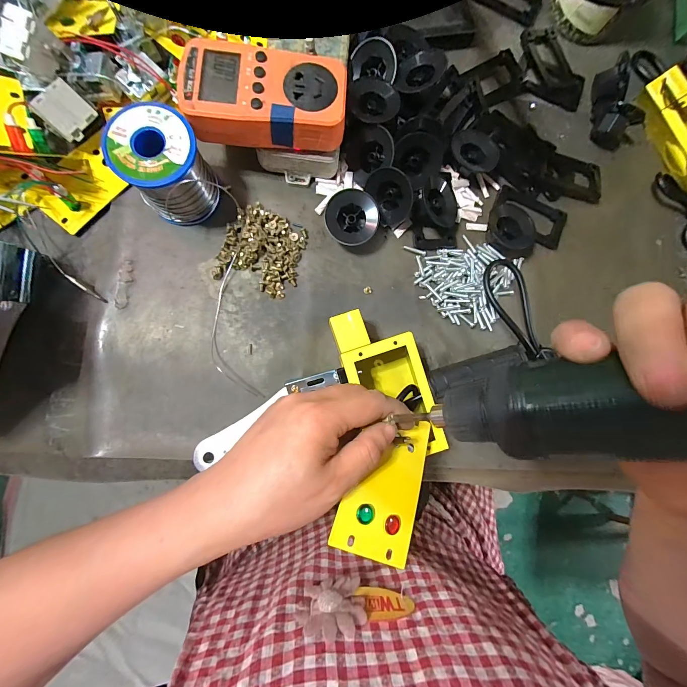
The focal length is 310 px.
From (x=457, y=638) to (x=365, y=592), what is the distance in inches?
2.00

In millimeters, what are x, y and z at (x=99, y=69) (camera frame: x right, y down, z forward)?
(-214, -240, 270)

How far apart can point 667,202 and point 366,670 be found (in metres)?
0.497

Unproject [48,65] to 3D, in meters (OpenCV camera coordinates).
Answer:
(-0.245, -0.231, 0.255)

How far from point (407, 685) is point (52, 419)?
0.310 metres

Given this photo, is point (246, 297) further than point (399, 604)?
Yes

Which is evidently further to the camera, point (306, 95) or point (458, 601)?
point (306, 95)

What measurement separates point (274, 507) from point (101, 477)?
0.221m

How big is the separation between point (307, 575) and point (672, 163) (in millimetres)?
532

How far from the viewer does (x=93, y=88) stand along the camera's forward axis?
27.5cm

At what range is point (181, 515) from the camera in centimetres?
15.7

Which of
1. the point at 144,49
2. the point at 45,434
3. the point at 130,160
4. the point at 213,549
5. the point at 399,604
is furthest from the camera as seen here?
the point at 144,49

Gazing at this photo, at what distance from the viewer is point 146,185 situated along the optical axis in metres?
0.229

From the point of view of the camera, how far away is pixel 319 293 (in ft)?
0.961

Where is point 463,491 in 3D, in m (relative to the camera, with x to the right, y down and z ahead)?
(0.153, 0.189, 0.393)

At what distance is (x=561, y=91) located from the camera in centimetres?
32.7

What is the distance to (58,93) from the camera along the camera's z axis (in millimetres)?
254

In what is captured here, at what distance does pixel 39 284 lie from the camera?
259 millimetres

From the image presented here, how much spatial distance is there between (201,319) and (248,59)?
21.0cm

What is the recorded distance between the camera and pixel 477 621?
170mm

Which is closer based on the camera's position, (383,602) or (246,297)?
(383,602)

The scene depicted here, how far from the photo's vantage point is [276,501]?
0.508ft

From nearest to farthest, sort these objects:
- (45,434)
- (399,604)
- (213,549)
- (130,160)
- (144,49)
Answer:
(213,549) < (399,604) < (130,160) < (45,434) < (144,49)
